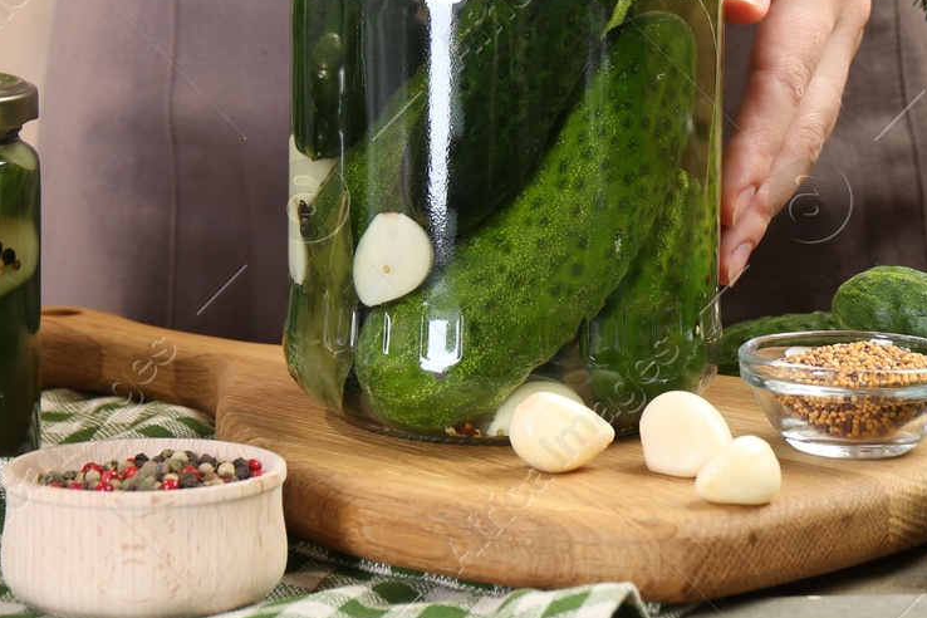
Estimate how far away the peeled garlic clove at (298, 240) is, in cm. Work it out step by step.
Endpoints: (304, 192), (294, 282)
Real span ≈ 2.5 cm
Span in the image = √((304 − 294)² + (282 − 192)²) = 91 px
Focal length ≈ 4200 px
Distance from the camera = focal length × real span / span in the image = 4200 × 2.5 / 91 = 115.4 cm
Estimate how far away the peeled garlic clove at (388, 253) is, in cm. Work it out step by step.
Endpoints: (389, 212), (389, 302)
Real span ≈ 2.4 cm
Span in the image = 302 − 212 = 90 px
Distance from the camera = focal length × real span / span in the image = 4200 × 2.4 / 90 = 112.0 cm
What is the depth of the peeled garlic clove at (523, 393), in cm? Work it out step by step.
Endpoints: (483, 430), (575, 391)
Real span ≈ 2.7 cm
Span in the image = √((575 − 483)² + (430 − 391)²) = 100 px
Distance from the camera = focal length × real span / span in the image = 4200 × 2.7 / 100 = 113.4 cm
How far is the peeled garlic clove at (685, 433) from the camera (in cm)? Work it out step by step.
Endpoints: (639, 434), (732, 434)
Real span ≈ 2.5 cm
Span in the image = 732 − 639 = 93 px
Distance from the camera = focal length × real span / span in the image = 4200 × 2.5 / 93 = 112.9 cm
